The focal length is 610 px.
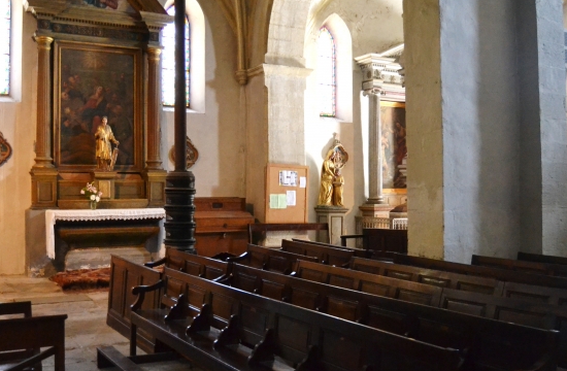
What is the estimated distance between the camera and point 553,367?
276 centimetres

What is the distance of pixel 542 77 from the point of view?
7.02m

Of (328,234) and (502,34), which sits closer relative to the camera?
(502,34)

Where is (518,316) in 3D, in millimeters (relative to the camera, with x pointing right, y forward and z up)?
(1330, 3536, -747)

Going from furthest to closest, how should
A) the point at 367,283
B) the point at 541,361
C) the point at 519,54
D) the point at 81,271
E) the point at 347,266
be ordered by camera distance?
the point at 81,271 > the point at 519,54 > the point at 347,266 > the point at 367,283 > the point at 541,361

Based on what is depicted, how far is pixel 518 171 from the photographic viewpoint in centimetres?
715

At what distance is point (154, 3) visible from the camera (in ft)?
38.5

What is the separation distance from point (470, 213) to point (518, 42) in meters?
2.16

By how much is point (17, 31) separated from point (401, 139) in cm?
939

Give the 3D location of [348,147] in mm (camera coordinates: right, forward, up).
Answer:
(1591, 14919, 920)

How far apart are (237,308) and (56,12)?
8.73 metres

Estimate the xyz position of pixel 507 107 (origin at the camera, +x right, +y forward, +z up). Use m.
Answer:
(2.56, 7.11, 0.89)

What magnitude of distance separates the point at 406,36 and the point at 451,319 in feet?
15.1

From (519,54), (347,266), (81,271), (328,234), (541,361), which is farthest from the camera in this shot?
(328,234)

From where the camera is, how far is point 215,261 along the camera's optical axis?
17.9 ft

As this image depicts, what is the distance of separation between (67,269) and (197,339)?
23.2 ft

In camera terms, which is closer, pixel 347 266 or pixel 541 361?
pixel 541 361

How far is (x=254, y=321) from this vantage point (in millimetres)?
3916

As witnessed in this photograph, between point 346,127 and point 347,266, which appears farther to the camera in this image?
point 346,127

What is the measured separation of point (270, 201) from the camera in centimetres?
1201

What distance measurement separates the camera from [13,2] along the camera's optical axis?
36.4ft

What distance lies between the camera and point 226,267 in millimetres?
5302

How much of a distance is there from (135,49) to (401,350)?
1028 cm
